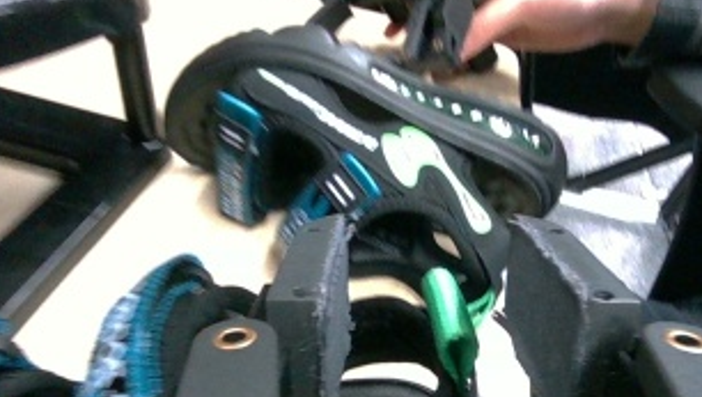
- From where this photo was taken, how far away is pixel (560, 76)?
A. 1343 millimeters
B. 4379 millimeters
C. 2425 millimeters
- A. 1343 millimeters
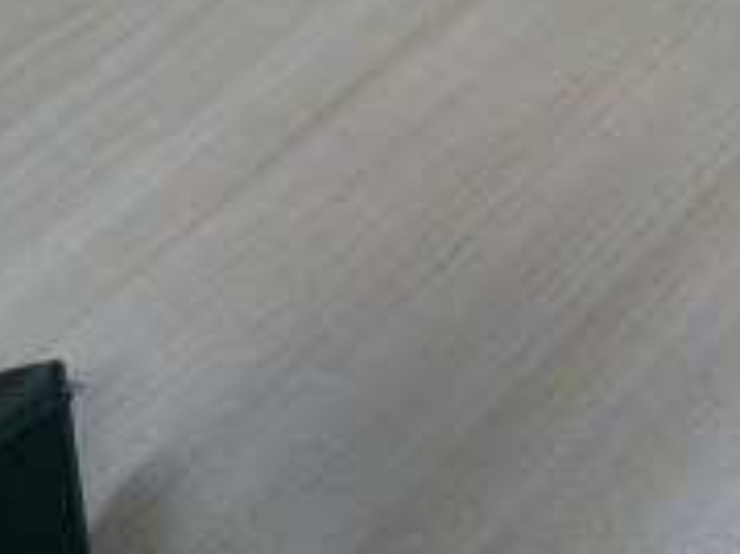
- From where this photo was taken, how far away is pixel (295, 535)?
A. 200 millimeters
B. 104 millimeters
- B. 104 millimeters
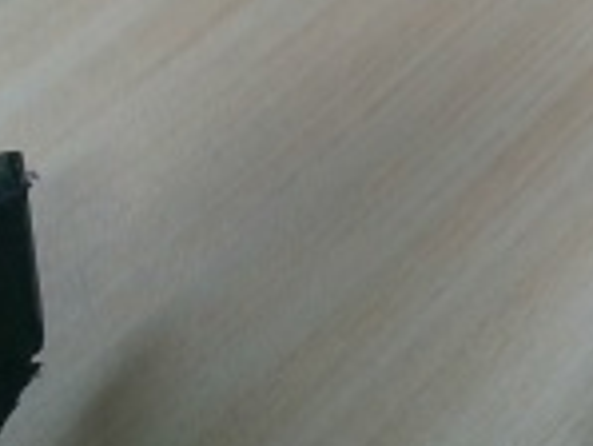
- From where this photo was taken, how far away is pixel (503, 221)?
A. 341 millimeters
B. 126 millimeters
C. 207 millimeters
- B. 126 millimeters
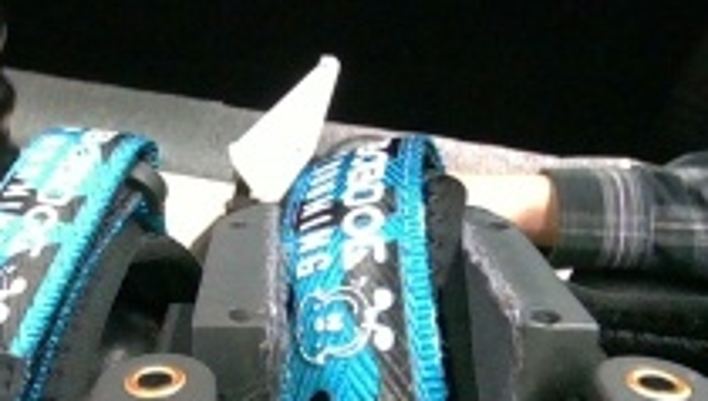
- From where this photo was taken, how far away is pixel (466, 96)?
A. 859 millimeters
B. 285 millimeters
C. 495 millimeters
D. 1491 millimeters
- D. 1491 millimeters
